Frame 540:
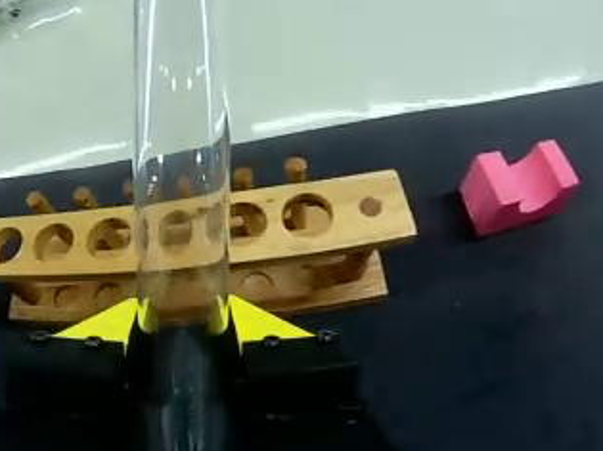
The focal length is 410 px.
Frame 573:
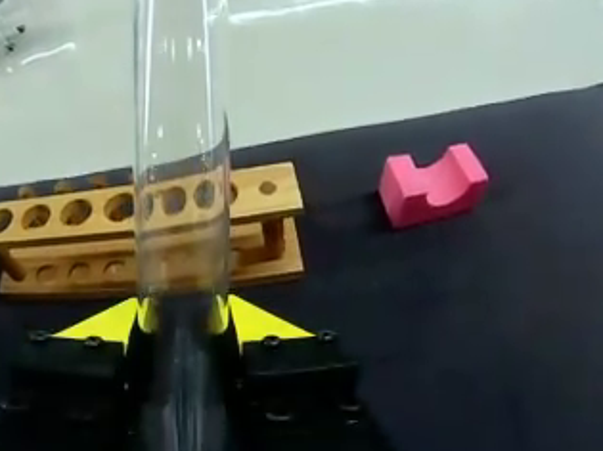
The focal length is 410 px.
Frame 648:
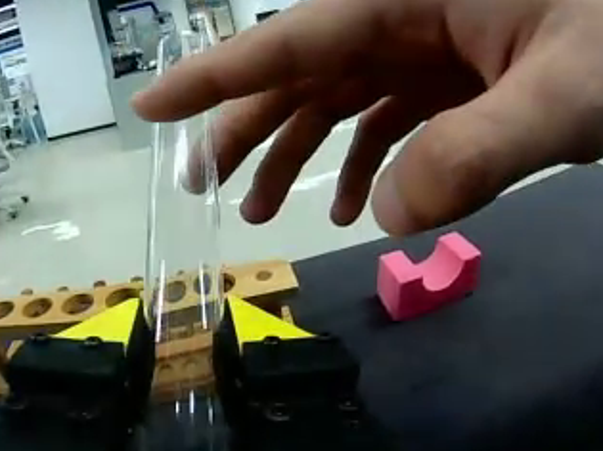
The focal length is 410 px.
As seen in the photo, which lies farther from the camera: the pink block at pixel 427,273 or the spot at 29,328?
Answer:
The pink block at pixel 427,273.
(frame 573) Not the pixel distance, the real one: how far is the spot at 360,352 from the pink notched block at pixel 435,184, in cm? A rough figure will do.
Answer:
14 centimeters.
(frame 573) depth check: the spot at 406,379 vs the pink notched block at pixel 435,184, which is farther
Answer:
The pink notched block at pixel 435,184.
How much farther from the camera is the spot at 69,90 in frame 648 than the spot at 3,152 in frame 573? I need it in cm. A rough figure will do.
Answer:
264 centimeters.
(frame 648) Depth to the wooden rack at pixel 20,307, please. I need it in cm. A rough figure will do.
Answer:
21 centimeters.
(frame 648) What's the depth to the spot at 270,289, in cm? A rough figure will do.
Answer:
23 centimeters.
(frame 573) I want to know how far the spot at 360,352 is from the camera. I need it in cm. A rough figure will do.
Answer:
26 centimeters.
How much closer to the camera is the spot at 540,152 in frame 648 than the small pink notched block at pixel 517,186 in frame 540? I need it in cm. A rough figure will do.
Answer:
16 centimeters.
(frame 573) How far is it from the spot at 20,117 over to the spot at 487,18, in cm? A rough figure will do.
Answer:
292 centimeters.
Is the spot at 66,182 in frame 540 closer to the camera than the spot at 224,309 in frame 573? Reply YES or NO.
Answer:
NO.
